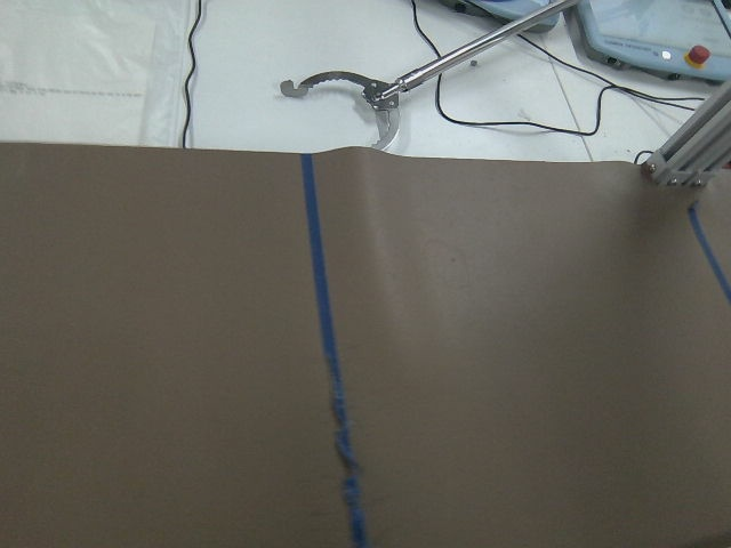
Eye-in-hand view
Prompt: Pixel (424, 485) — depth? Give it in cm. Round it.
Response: 38 cm

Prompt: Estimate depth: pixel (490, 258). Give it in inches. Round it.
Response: 19 in

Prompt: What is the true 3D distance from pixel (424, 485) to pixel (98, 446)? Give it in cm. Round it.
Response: 23 cm

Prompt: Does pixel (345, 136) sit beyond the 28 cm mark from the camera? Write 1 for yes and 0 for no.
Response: 1

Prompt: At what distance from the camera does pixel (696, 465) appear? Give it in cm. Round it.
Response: 41 cm

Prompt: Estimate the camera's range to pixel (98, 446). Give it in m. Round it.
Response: 0.37 m

